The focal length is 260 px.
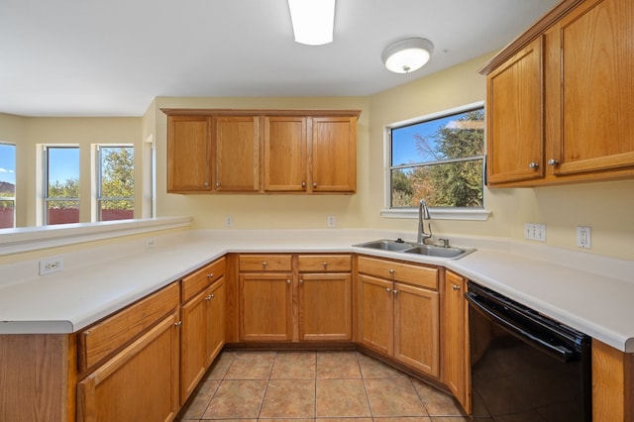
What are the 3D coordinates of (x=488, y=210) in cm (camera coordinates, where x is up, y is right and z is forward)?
(0, 137, 210)

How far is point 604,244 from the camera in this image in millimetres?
1362

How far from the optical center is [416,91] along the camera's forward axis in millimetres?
2521

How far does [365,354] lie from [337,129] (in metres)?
2.05

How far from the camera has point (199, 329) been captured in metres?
1.73

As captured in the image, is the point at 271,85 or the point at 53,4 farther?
the point at 271,85

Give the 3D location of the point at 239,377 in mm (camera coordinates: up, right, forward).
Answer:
(-1229, -572, 1940)

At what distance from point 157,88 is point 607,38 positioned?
335 cm

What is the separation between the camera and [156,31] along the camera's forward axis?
6.18 feet

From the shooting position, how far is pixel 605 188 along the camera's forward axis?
1359 millimetres

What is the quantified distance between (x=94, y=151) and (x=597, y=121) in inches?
202

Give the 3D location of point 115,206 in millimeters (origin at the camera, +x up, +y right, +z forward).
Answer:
(65, -2923, 3822)

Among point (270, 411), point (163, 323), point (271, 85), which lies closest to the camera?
point (163, 323)

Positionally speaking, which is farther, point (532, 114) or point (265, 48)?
point (265, 48)

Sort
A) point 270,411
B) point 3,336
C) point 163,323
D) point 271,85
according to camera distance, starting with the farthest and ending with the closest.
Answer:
point 271,85 → point 270,411 → point 163,323 → point 3,336

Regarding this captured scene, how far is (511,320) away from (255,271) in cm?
175

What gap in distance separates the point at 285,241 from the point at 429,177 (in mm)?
1534

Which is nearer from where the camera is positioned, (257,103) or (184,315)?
(184,315)

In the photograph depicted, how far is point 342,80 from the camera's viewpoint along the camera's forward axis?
2.55 metres

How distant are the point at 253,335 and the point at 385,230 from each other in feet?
5.17

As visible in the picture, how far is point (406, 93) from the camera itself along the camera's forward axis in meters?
2.59

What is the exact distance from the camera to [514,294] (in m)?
1.11

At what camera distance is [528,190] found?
183cm
